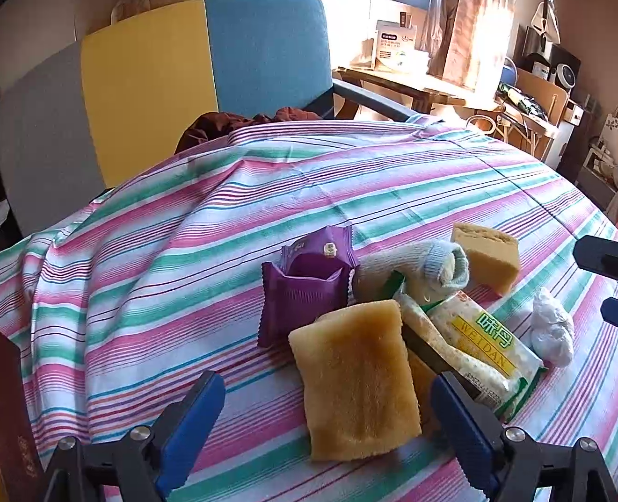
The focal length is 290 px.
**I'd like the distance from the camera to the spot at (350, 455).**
About 107 millimeters.

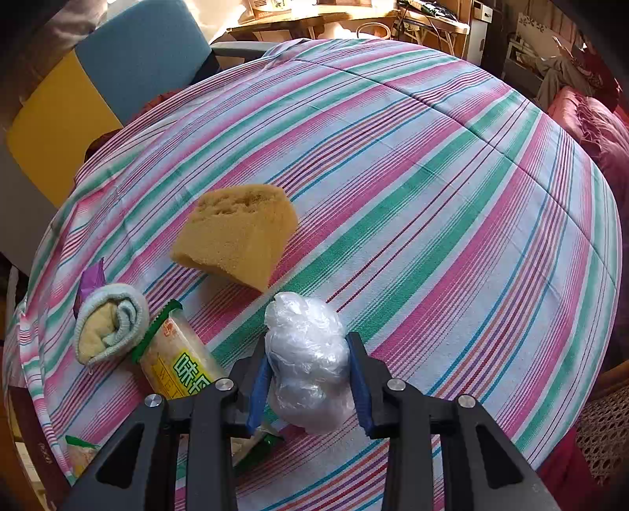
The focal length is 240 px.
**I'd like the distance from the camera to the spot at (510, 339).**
About 105 millimeters.

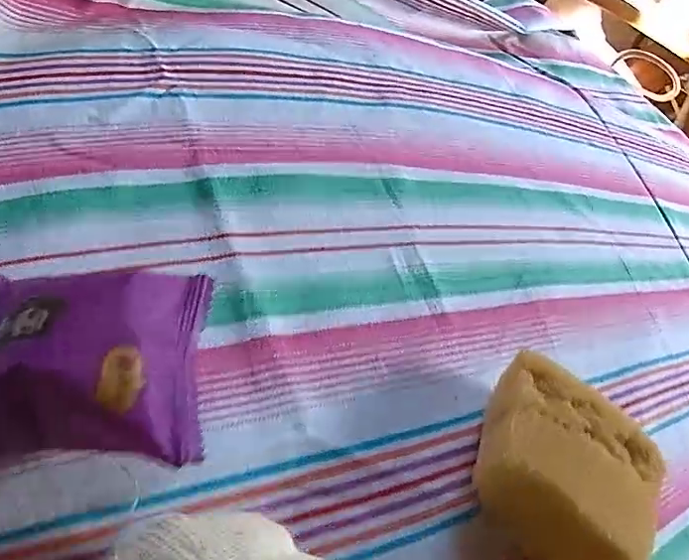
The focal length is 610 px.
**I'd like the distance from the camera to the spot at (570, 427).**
About 183 millimeters.

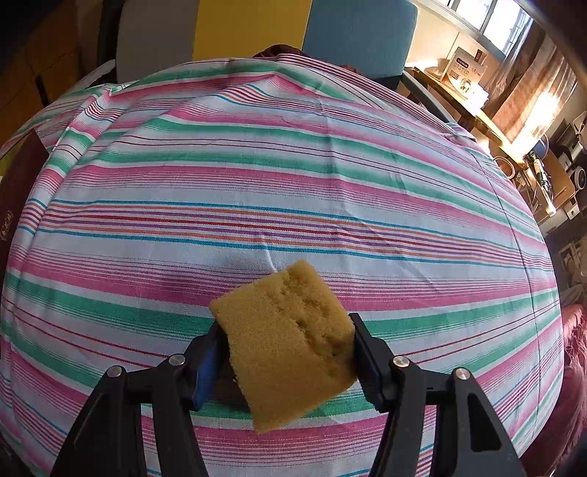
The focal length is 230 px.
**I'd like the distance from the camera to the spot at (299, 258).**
About 145 millimeters.

